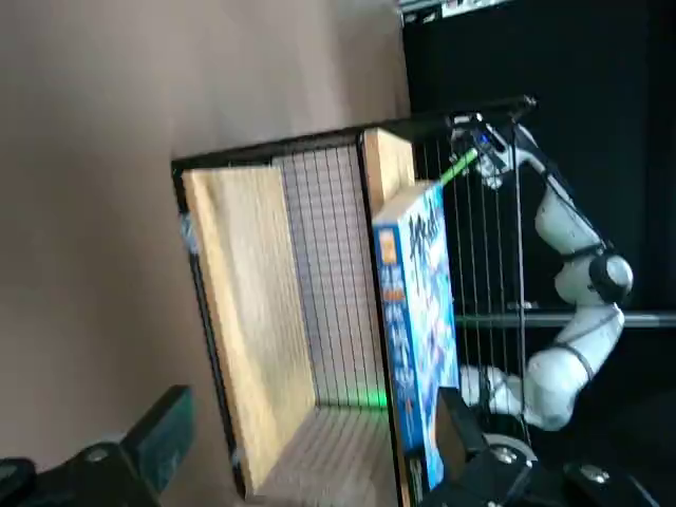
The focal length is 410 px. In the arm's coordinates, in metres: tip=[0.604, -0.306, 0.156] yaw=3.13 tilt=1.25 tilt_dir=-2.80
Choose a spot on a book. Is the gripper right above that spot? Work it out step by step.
Book: at (409, 226)
Going straight down, the gripper lands at: (40, 379)
Offset right in the picture ≈ 0.090 m
Offset up in the picture ≈ 0.088 m
Picture right, in the arm's axes = (cos(yaw), sin(yaw)) = (cos(3.13), sin(3.13)) = (-1.000, 0.012)
Picture up, in the arm's axes = (-sin(yaw), cos(yaw)) = (-0.012, -1.000)
Move = offset right × picture right + offset up × picture up = 0.090 × (-1.000, 0.012) + 0.088 × (-0.012, -1.000) = (-0.091, -0.087) m
Goal = tip + move = (0.604, -0.306) + (-0.091, -0.087) = (0.513, -0.393) m
Distance to move = √((-0.091)² + (-0.087)²) = 0.126 m
Lined up (within 0.02 m)? 0.126 ≥ 0.02, so no
